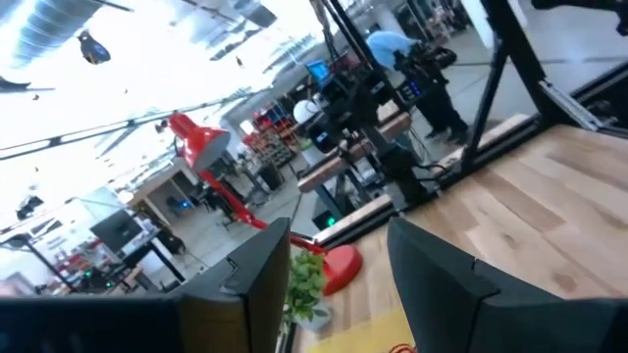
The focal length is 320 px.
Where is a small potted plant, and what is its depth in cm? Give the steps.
Pixel: (306, 309)
Edge pixels: (307, 251), (307, 328)
Size in the image = 328 − 251 = 77 px
Actual size ≈ 15.3 cm
Distance = focal length × actual size / size in the image = 320 × 15.3 / 77 = 63.6 cm
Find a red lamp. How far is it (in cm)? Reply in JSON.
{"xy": [206, 140], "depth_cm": 74.1}
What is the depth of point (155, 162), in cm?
489.3
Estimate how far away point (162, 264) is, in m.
4.416
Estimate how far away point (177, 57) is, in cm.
450.8
